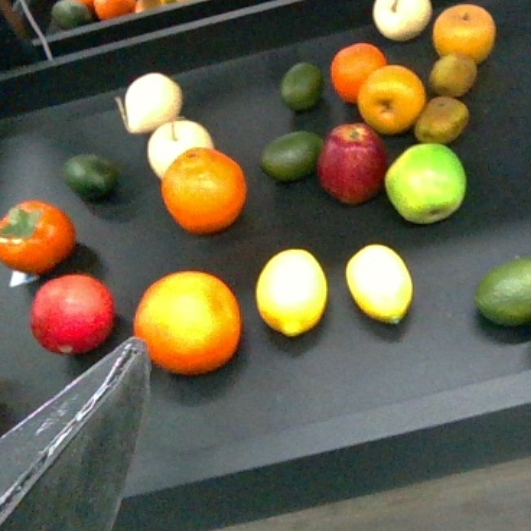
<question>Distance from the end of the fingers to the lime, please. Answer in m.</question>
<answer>about 0.43 m</answer>
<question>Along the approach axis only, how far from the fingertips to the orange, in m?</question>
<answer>about 0.33 m</answer>
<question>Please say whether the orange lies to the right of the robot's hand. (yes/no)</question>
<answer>no</answer>
